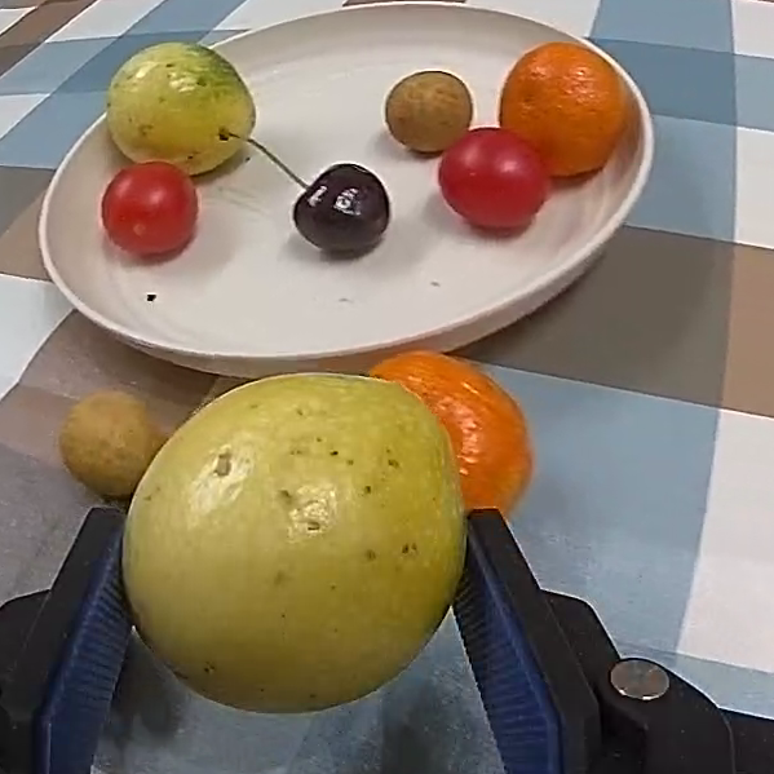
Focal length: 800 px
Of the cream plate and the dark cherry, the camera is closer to the cream plate.
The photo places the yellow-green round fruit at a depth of 9 centimetres.
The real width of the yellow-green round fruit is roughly 5 centimetres.
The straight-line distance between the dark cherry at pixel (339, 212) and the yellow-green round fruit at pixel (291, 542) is 14 centimetres.
